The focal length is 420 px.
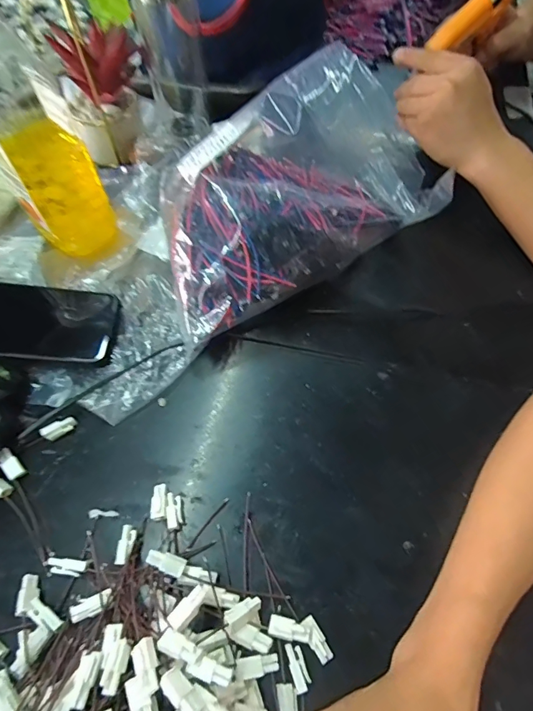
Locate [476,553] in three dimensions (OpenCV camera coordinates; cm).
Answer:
(12.5, 11.7, 25.0)

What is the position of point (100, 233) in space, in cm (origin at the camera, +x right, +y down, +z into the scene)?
(-17.9, -13.1, 45.4)

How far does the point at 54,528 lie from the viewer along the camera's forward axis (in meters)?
0.307

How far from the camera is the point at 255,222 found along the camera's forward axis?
357 millimetres

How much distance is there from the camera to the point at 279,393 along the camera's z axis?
358mm

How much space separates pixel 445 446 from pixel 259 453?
0.483ft

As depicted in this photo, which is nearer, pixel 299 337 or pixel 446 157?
pixel 299 337

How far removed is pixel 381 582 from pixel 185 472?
0.160m

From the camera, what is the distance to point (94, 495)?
1.053 feet

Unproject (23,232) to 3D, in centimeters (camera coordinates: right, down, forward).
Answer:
(-27.1, -13.7, 46.8)

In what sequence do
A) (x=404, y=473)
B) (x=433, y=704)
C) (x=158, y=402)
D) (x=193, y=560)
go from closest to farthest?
1. (x=433, y=704)
2. (x=193, y=560)
3. (x=404, y=473)
4. (x=158, y=402)

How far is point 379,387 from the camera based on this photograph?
355 millimetres

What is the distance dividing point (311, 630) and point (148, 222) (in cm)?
40.6

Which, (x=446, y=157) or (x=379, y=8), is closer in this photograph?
(x=446, y=157)

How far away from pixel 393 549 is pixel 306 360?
16.2cm

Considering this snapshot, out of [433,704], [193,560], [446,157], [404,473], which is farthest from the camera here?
[446,157]

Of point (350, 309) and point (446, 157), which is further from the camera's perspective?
point (446, 157)

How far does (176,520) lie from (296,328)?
0.192m

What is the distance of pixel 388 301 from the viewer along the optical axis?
1.321 feet

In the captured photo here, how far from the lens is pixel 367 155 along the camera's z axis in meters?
0.484

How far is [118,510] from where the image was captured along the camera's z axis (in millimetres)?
315

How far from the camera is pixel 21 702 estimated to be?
236 mm

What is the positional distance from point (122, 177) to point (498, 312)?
0.431m
